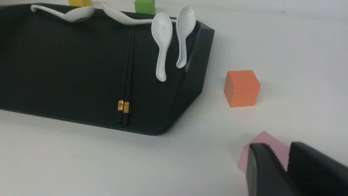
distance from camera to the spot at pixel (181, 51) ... 38.3 cm
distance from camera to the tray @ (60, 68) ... 35.9 cm
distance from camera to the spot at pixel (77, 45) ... 40.5 cm
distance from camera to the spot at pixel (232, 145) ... 27.3 cm
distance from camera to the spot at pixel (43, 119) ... 29.5 cm
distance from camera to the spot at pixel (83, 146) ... 26.7 cm
